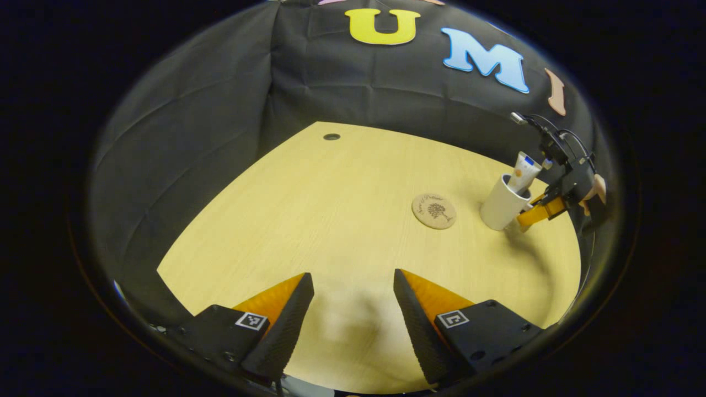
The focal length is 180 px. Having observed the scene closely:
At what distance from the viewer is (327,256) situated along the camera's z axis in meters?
0.257

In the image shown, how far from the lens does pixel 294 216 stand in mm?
312

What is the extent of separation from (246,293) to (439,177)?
0.503 metres

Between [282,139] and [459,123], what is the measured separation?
0.909m

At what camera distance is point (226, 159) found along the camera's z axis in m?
0.597

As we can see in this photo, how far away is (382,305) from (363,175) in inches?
12.40

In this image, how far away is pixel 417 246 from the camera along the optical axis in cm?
27.1

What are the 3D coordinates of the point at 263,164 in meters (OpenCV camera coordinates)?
(-0.254, -0.117, 0.439)

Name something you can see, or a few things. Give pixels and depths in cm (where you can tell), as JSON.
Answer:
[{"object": "desktop", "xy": [330, 221], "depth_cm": 30.8}, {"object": "toothpaste tube", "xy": [524, 169]}, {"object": "round cork coaster", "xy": [433, 212], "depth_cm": 32.5}, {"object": "white cup", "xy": [498, 205], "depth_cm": 25.5}]

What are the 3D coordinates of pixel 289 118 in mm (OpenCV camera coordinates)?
(-331, -488, 778)

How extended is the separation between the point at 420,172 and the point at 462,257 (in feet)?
0.867

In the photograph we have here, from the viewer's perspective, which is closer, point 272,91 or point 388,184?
point 388,184

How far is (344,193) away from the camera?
361 mm

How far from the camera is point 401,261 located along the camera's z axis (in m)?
0.251

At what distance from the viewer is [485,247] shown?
25.8 cm

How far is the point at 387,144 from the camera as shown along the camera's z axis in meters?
0.535

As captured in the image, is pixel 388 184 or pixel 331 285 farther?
pixel 388 184
